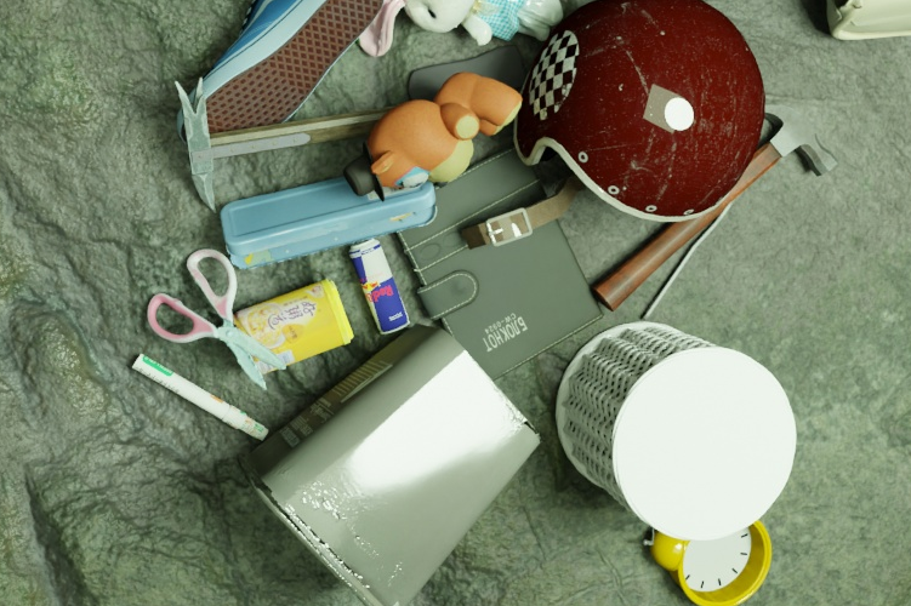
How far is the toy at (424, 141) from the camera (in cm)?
104.4
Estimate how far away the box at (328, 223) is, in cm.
109.5
